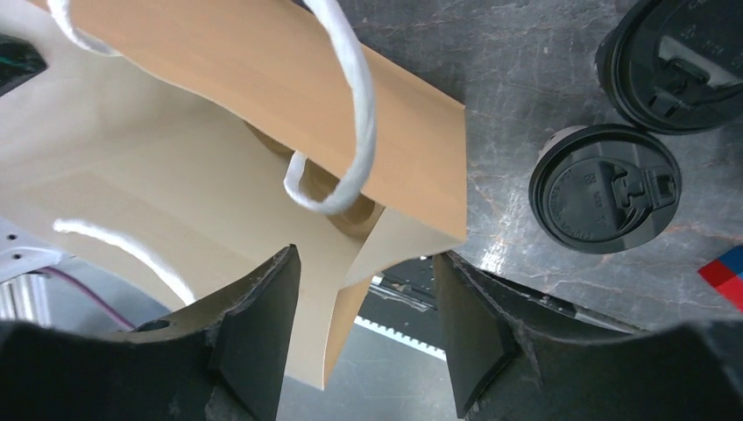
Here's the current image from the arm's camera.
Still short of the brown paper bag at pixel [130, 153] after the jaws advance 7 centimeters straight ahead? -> yes
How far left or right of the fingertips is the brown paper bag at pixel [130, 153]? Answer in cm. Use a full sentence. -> The arm's lateral step to align the jaws with the brown paper bag at pixel [130, 153] is 15.2 centimeters left.
